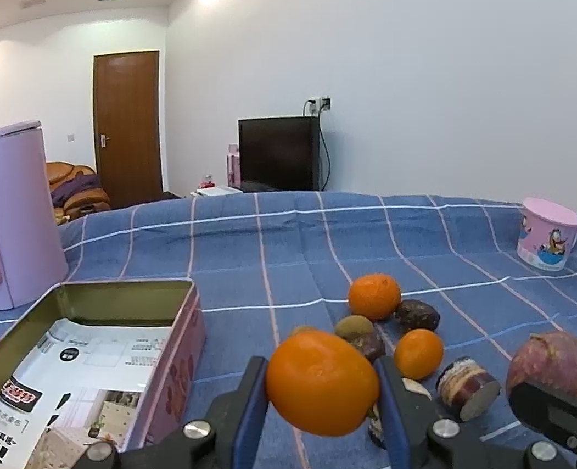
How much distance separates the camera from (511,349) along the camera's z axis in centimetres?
22.2

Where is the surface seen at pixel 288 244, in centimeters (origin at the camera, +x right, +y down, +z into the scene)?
(0.0, 1.2, 43.1)

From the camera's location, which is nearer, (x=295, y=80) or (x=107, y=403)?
(x=107, y=403)

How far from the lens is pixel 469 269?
377mm

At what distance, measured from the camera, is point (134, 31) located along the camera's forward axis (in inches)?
135.88

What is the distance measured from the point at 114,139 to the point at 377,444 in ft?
14.55

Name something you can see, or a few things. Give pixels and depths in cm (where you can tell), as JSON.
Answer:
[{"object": "held orange", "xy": [322, 384], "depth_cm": 9.4}, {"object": "dark fruit", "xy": [376, 430]}, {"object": "pink tin", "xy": [166, 372], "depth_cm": 16.9}]

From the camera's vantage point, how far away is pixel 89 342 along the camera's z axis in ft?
0.81

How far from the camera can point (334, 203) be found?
469 mm

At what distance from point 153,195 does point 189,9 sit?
243.0cm

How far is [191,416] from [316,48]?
6.348ft

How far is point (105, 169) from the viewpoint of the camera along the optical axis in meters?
3.74

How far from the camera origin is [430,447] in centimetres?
6.5

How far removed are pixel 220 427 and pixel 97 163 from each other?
4407mm

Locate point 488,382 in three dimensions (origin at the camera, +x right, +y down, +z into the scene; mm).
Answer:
(116, 83, 156)

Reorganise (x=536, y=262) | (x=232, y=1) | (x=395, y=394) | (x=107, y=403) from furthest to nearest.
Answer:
(x=232, y=1), (x=536, y=262), (x=107, y=403), (x=395, y=394)

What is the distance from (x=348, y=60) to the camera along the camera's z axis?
1.54 meters

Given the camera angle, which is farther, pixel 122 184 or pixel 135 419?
pixel 122 184
